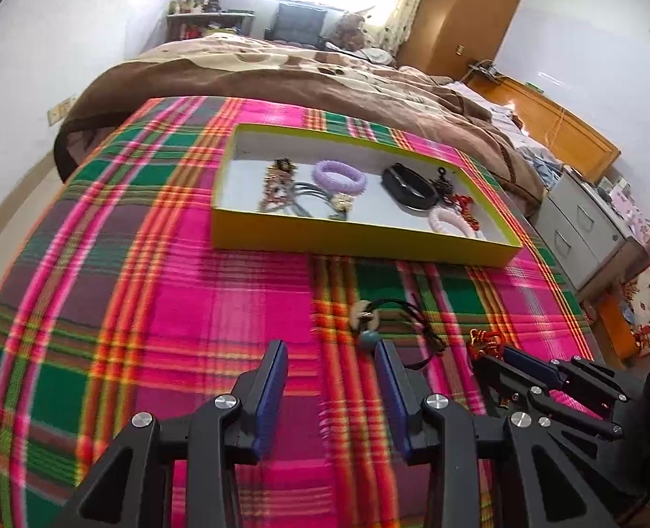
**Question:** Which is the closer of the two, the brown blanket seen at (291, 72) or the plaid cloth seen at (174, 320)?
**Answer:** The plaid cloth is in front.

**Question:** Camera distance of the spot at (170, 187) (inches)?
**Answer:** Somewhere near 8.4 in.

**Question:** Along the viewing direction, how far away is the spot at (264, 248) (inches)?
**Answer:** Around 7.4 in.

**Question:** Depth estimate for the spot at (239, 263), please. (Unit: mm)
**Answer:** That's 181 mm.

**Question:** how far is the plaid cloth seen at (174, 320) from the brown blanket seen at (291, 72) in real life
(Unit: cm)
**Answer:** Just about 86.2 cm.

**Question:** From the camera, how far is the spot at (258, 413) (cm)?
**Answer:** Around 7.3 cm.

